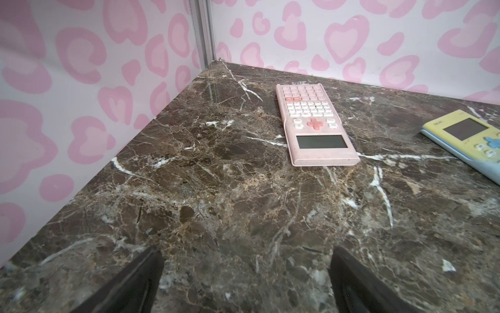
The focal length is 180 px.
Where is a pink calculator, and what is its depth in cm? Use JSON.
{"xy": [318, 141], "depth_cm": 22.2}
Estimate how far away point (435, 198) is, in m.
0.185
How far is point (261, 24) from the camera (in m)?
0.355
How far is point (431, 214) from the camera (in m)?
0.175
